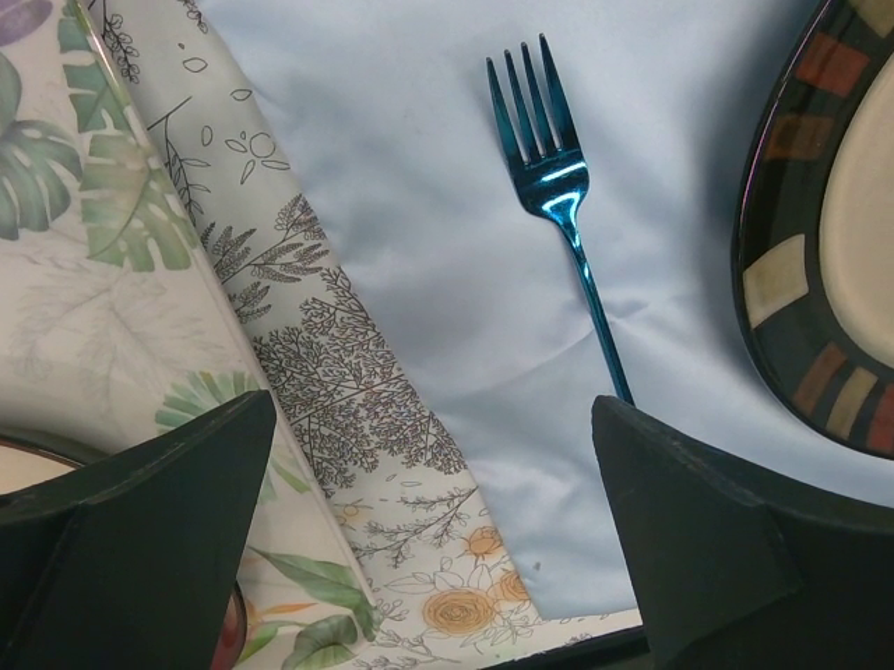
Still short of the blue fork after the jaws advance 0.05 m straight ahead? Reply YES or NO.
YES.

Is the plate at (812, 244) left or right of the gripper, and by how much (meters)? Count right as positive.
+0.124

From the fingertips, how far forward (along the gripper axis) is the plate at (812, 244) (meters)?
0.056

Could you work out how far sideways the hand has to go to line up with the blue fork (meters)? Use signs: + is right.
+0.038

